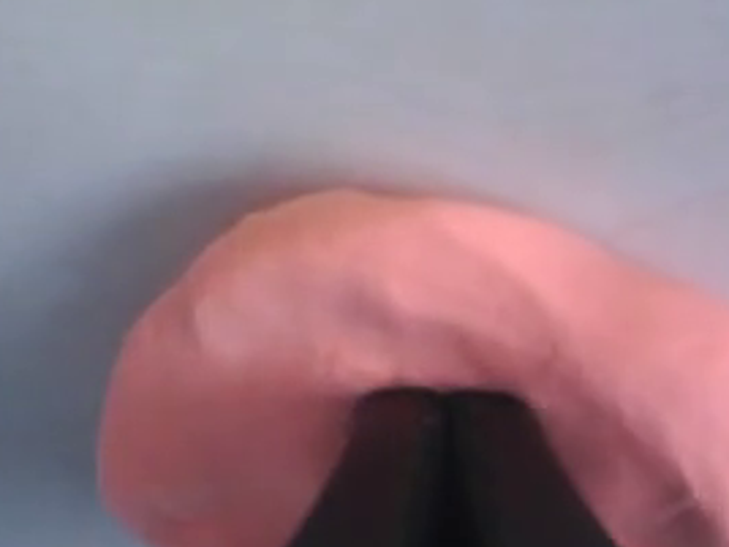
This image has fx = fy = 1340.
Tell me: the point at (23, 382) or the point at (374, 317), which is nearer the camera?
The closer one is the point at (374, 317).
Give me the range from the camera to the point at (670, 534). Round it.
Roughly 5 inches.
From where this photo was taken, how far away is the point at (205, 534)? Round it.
Somewhere near 5 inches.
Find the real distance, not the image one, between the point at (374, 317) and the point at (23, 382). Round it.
Best guess: 2 inches.
